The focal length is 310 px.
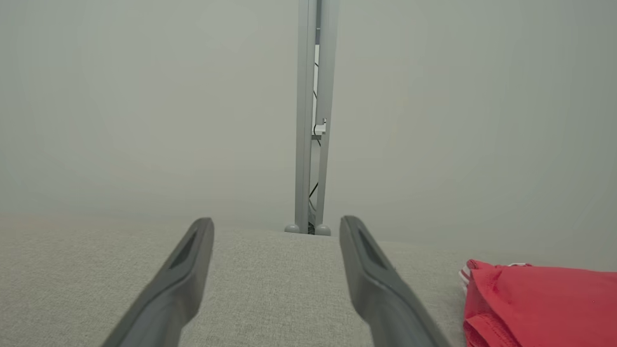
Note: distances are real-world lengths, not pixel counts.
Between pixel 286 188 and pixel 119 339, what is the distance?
2.267 feet

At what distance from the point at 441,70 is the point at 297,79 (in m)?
0.288

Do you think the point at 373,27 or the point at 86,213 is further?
the point at 86,213

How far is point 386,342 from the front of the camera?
70mm

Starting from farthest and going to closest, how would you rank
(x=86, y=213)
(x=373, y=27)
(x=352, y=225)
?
(x=86, y=213)
(x=373, y=27)
(x=352, y=225)

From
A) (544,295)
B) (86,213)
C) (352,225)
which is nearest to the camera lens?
(352,225)

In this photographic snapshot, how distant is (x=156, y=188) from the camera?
29.48 inches

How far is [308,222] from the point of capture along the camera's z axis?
80.3 cm

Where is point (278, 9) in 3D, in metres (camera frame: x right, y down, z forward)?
(-0.062, -0.329, 0.651)

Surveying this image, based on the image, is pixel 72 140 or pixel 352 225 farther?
pixel 72 140

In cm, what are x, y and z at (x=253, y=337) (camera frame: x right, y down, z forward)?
(-4.8, 14.5, 26.2)

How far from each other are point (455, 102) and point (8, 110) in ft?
3.409

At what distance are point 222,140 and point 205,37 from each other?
0.220m

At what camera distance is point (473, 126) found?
2.275ft

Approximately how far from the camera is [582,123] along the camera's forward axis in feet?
2.221

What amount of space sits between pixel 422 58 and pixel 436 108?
106 millimetres

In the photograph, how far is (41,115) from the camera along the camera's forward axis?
2.302ft

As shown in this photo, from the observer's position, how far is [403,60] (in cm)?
67.0

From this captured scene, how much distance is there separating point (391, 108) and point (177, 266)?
0.669 meters

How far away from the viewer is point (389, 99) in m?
0.691

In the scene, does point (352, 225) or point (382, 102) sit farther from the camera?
point (382, 102)

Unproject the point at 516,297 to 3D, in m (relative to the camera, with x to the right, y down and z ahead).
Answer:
(0.184, 0.110, 0.288)

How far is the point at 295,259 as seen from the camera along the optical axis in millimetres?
398
